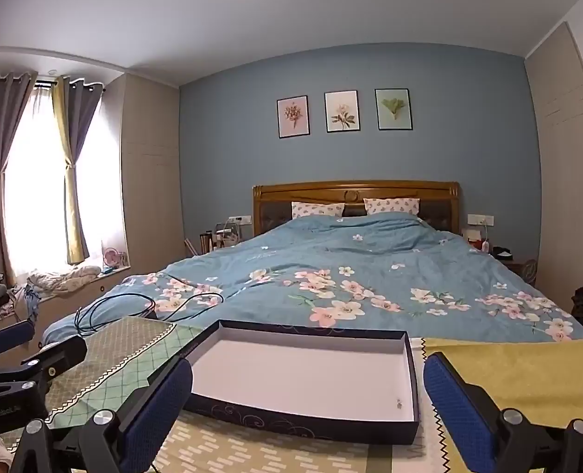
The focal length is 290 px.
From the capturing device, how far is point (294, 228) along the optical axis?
215.1cm

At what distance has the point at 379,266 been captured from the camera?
46.95 inches

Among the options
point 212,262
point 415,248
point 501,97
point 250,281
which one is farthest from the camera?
point 501,97

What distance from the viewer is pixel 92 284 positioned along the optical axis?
1904 millimetres

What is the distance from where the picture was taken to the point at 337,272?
1.018m

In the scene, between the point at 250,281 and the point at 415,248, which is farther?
the point at 415,248

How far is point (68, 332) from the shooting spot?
73.6 centimetres

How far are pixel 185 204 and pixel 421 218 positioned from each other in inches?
95.72

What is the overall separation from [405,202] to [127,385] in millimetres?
2142

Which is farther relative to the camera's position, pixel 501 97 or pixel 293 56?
pixel 293 56

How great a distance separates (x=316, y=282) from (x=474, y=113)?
2.259 meters

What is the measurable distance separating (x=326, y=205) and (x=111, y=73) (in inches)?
98.56

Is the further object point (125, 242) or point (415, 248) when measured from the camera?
point (125, 242)

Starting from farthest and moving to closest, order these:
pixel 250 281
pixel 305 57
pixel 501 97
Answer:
pixel 305 57 > pixel 501 97 > pixel 250 281

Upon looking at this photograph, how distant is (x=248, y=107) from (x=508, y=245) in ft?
9.159

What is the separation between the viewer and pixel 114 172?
2.266m

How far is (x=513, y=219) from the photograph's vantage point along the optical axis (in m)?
1.956

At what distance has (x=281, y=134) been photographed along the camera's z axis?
101.96 inches

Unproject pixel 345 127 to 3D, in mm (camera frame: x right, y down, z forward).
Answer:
(459, -985, 2383)

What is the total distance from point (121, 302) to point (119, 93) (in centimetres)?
237.5

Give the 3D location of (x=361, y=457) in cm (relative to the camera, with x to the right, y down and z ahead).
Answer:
(6.1, 19.3, 19.0)

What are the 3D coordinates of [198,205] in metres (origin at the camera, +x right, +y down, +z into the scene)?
(-1.012, -0.356, 2.999)

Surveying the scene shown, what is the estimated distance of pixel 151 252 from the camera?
261.8 centimetres
